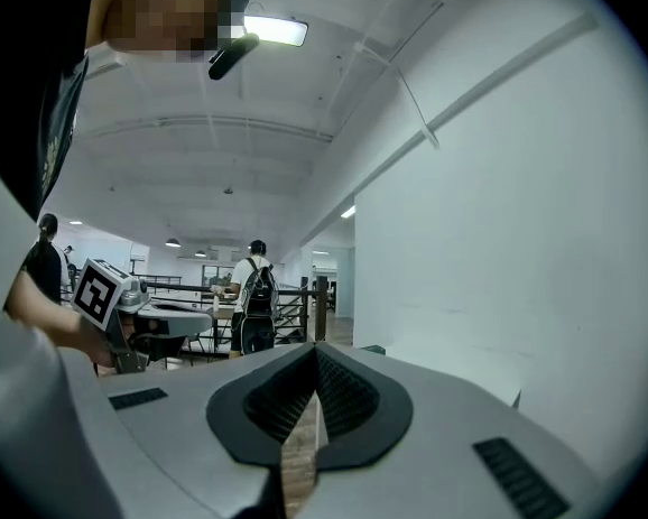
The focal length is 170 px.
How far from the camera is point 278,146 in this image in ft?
9.191

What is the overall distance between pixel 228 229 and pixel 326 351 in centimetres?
630.3

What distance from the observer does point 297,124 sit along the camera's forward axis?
2149 mm

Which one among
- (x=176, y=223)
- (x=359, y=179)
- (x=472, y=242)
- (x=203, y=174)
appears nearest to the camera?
(x=472, y=242)

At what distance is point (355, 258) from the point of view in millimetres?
1734

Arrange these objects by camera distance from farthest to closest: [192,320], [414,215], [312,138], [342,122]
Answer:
[312,138], [342,122], [414,215], [192,320]

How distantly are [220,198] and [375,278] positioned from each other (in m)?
5.120

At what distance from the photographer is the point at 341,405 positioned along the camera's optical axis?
7.5 cm

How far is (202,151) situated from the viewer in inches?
103.91

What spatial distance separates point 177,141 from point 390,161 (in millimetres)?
3788

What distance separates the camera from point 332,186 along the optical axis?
2385mm

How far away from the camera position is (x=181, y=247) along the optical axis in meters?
4.784

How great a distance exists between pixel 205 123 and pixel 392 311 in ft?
11.015

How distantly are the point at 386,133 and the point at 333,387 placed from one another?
5.745 feet

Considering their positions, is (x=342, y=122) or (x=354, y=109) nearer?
(x=354, y=109)

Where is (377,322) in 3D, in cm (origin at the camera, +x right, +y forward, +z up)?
(43.7, 131.4, -51.2)

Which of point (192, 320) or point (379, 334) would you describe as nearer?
point (192, 320)

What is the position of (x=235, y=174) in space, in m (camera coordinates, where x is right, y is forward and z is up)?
(-2.100, 3.518, 2.056)

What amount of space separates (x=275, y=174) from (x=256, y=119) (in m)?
1.713

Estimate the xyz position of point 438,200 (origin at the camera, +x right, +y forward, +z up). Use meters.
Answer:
(0.676, 0.863, 0.345)

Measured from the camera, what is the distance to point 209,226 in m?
5.389

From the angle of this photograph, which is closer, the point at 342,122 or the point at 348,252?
the point at 342,122

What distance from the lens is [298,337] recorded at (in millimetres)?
3022
